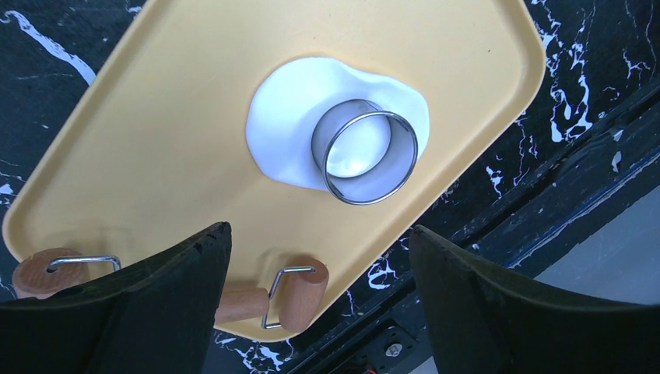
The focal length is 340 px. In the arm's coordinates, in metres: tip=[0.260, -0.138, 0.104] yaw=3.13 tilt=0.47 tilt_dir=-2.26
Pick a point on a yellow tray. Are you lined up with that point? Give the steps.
Yellow tray: pixel (147, 173)
Where the gripper would land: (282, 160)
Gap right in the image ≈ -0.079 m
Gap up in the image ≈ 0.001 m
Image right, in the arm's axes = (cos(yaw), sin(yaw)) = (cos(3.13), sin(3.13)) = (-1.000, 0.012)
Image up, in the arm's axes = (-sin(yaw), cos(yaw)) = (-0.012, -1.000)
Move = gap right × image right + gap up × image up = -0.079 × (-1.000, 0.012) + 0.001 × (-0.012, -1.000) = (0.079, -0.002) m
Target = tip + move = (0.260, -0.138) + (0.079, -0.002) = (0.339, -0.140) m
Length of the move = √(0.079² + (-0.002)²) = 0.079 m
Lined up (within 0.02 m)? 0.079 ≥ 0.02, so no
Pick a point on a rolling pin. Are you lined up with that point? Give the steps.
Rolling pin: pixel (37, 282)
Where the gripper would land: (282, 160)
Gap right in the image ≈ -0.128 m
Gap up in the image ≈ -0.026 m
Image right, in the arm's axes = (cos(yaw), sin(yaw)) = (cos(3.13), sin(3.13)) = (-1.000, 0.012)
Image up, in the arm's axes = (-sin(yaw), cos(yaw)) = (-0.012, -1.000)
Move = gap right × image right + gap up × image up = -0.128 × (-1.000, 0.012) + (-0.026) × (-0.012, -1.000) = (0.128, 0.024) m
Target = tip + move = (0.260, -0.138) + (0.128, 0.024) = (0.388, -0.114) m
Length of the move = √(0.128² + 0.024²) = 0.130 m
Lined up (within 0.02 m)? 0.130 ≥ 0.02, so no
